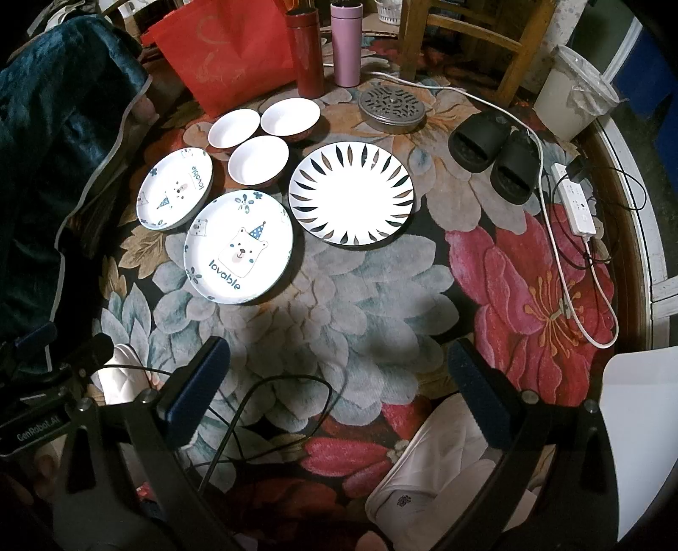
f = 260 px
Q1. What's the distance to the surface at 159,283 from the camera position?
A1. 39.7 cm.

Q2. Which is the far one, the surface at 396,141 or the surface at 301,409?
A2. The surface at 396,141, it's more distant.

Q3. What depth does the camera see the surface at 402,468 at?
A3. Somewhere near 29.5 cm.

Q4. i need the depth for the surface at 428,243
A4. That's 39.8 cm.

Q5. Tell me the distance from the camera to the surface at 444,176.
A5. Close to 43.2 cm.

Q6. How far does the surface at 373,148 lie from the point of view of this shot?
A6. I'd estimate 41.7 cm.

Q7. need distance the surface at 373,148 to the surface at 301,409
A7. Looks like 43.7 cm.

